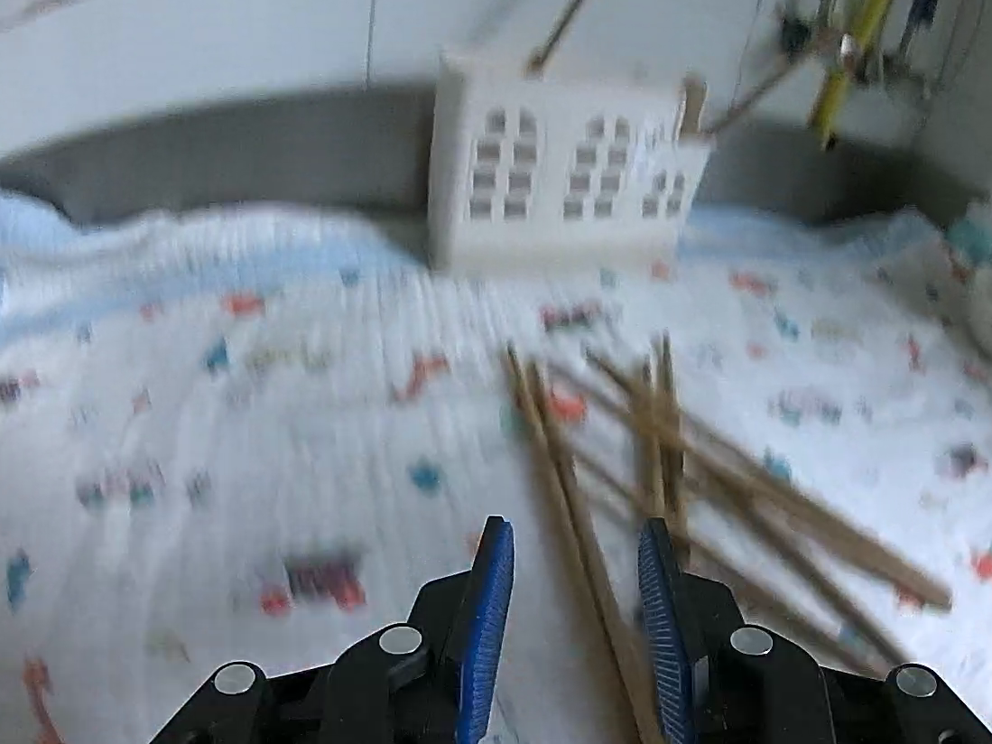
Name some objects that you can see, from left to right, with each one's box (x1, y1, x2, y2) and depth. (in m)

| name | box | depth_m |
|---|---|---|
| white plastic basket | [429, 55, 714, 272] | 0.319 |
| wooden chopstick | [552, 351, 951, 609] | 0.241 |
| wooden chopstick | [574, 451, 885, 678] | 0.216 |
| wooden chopstick | [632, 361, 669, 517] | 0.250 |
| wooden chopstick | [655, 334, 688, 544] | 0.261 |

